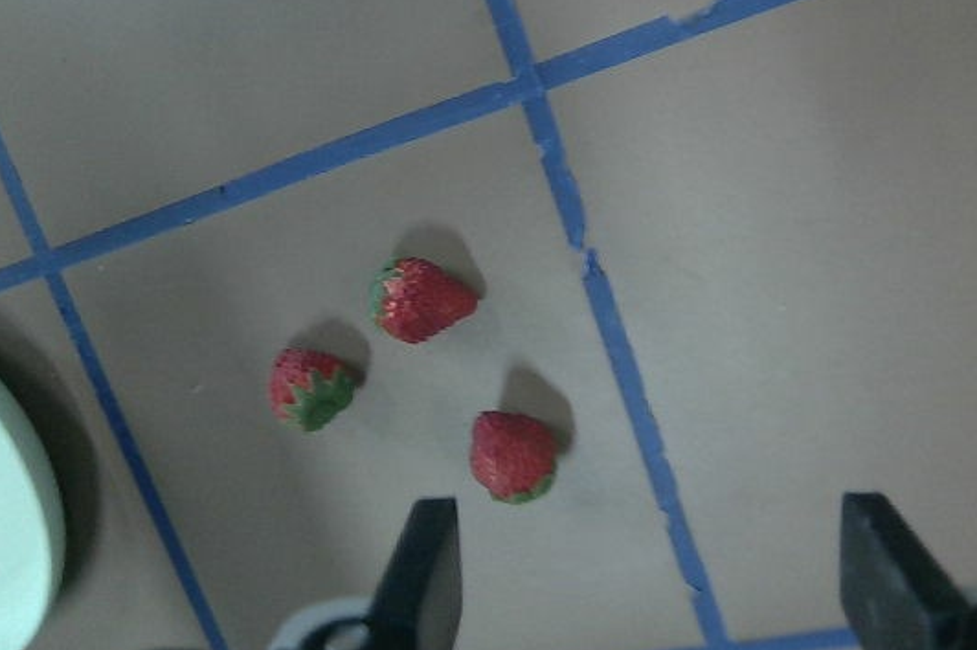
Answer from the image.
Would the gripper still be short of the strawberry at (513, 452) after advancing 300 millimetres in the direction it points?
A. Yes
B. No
B
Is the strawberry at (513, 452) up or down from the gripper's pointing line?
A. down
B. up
A
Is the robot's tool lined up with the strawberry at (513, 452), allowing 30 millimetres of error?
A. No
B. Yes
A
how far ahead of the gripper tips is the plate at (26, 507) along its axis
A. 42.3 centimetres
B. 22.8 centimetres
B
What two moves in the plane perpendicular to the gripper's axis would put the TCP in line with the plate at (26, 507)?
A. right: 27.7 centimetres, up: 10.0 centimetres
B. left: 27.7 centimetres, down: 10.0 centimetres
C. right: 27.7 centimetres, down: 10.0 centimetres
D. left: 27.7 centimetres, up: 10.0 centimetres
B
